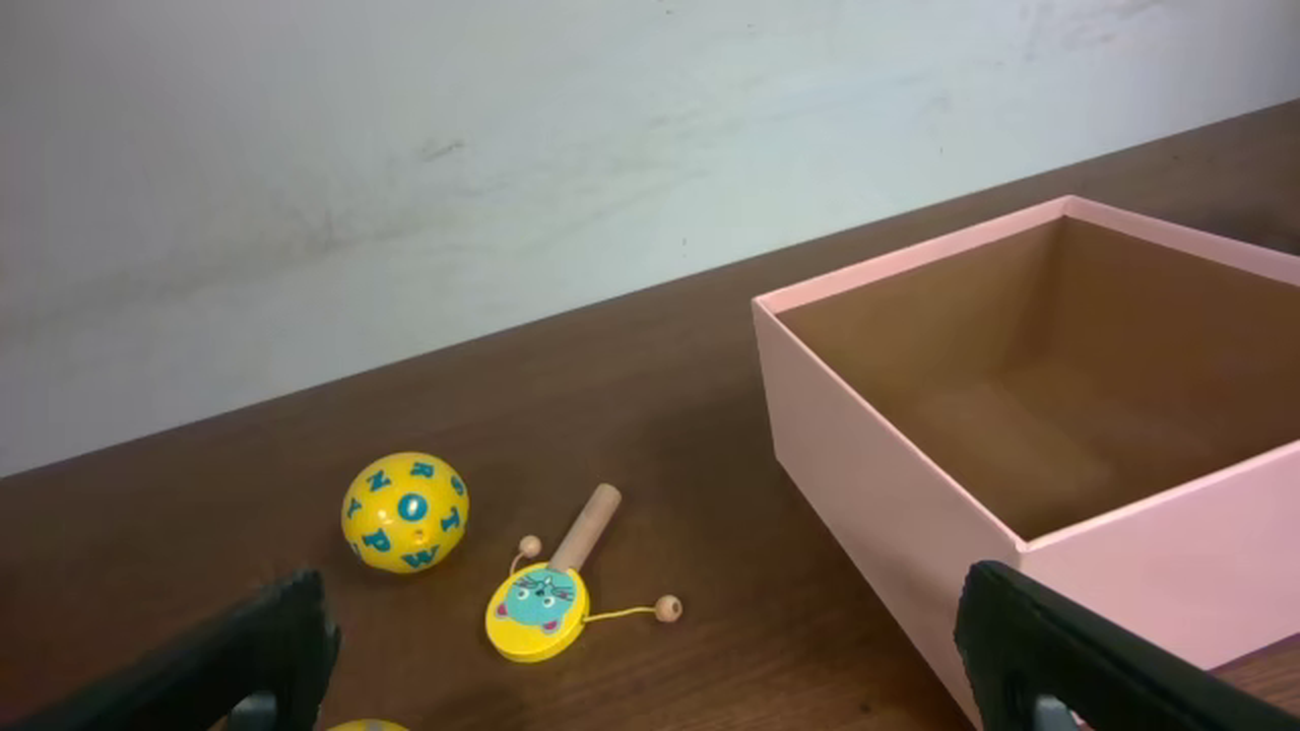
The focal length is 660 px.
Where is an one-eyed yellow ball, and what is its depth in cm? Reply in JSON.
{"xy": [409, 496], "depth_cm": 33.1}
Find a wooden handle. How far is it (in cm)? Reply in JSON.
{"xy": [590, 526], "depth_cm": 34.6}
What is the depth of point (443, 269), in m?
0.585
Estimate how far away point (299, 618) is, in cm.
8.7
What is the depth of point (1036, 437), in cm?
34.3
